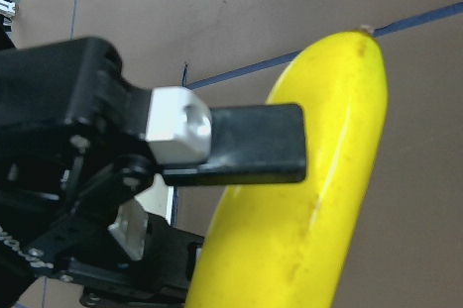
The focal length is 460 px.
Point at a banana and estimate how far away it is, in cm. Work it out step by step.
Pixel: (269, 267)
Opposite edges: (220, 203), (349, 241)
Span in the image = sqrt((349 - 220)**2 + (241 - 203)**2) = 134 px
Physical span ~ 3.8 cm
Distance = focal length * physical span / span in the image = 460 * 3.8 / 134 = 13.0 cm
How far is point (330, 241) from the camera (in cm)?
12.1
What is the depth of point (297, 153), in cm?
12.0
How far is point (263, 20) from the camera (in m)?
0.575
